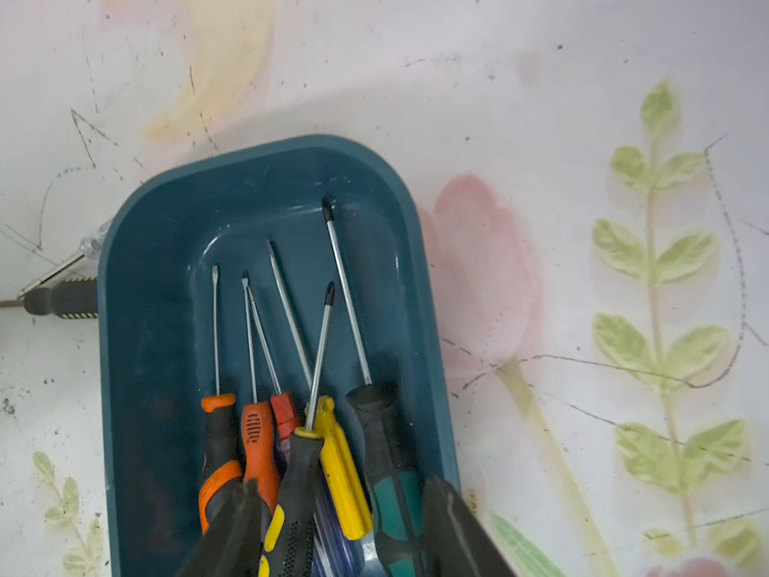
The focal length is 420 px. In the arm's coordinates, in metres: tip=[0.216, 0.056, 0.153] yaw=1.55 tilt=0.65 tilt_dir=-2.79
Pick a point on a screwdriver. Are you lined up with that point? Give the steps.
Screwdriver: pixel (390, 468)
Where the gripper would land if it went straight down: (409, 405)
Gap right in the image ≈ -0.007 m
Gap up in the image ≈ -0.024 m
Image right, in the arm's axes = (cos(yaw), sin(yaw)) = (cos(1.55), sin(1.55)) = (0.021, 1.000)
Image up, in the arm's axes = (-sin(yaw), cos(yaw)) = (-1.000, 0.021)
Move = gap right × image right + gap up × image up = -0.007 × (0.021, 1.000) + (-0.024) × (-1.000, 0.021) = (0.024, -0.008) m
New position = tip + move = (0.216, 0.056) + (0.024, -0.008) = (0.240, 0.048) m
Length of the move = √(0.024² + (-0.008)²) = 0.025 m
Lined up (within 0.02 m)? 0.025 ≥ 0.02, so no
